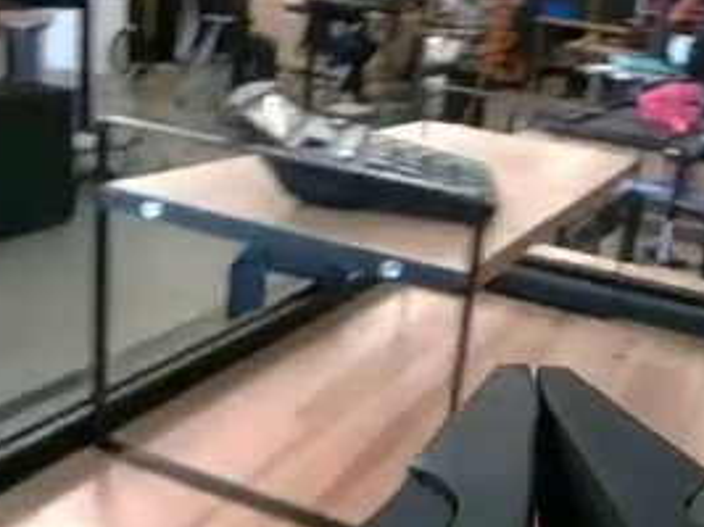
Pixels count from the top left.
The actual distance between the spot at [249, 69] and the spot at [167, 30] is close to 47.8 centimeters.
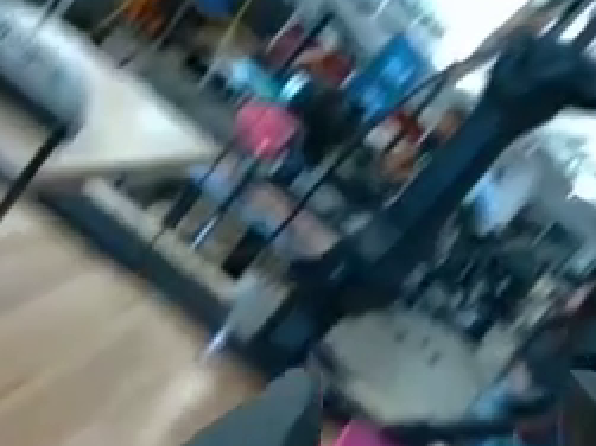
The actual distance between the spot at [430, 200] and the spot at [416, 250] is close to 5.2 centimeters.
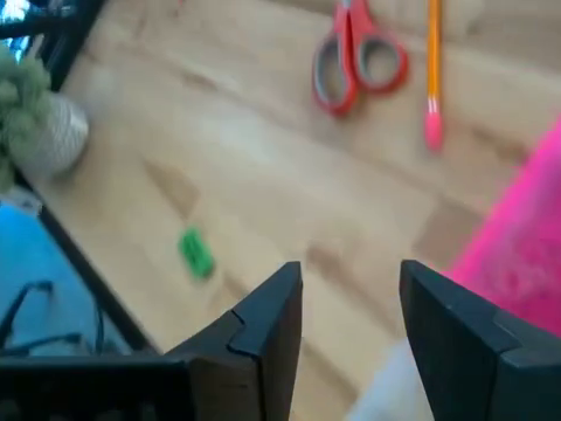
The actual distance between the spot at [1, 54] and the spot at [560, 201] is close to 49.6 centimeters.
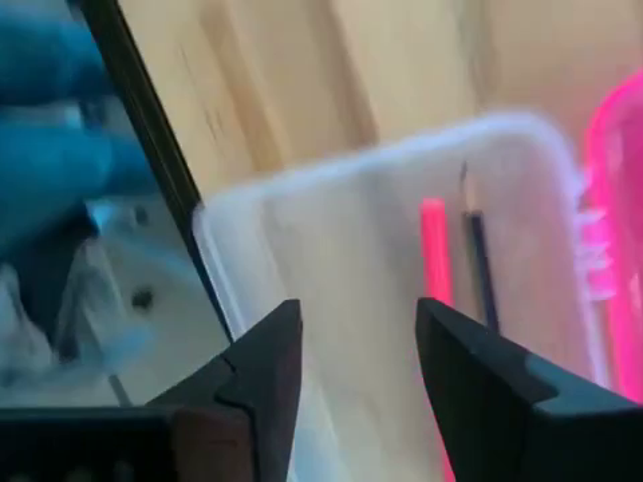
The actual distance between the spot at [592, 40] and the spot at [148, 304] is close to 145.4 centimeters.
